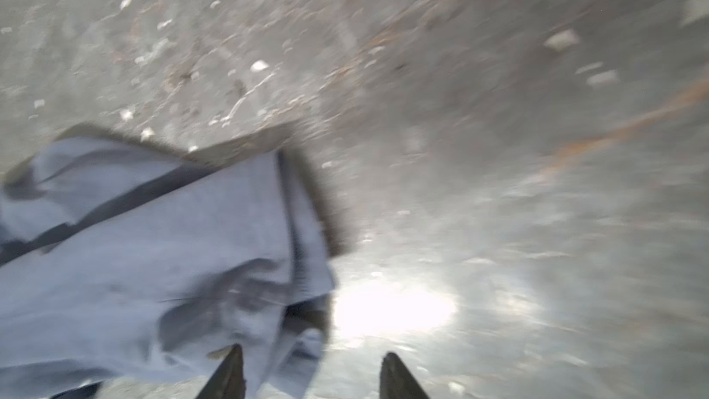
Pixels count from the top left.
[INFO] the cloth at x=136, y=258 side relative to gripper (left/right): left
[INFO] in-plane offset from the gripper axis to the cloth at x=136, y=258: 0.127 m left and 0.044 m down
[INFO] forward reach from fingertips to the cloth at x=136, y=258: 0.110 m
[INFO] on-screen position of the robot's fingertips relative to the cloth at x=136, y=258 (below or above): below
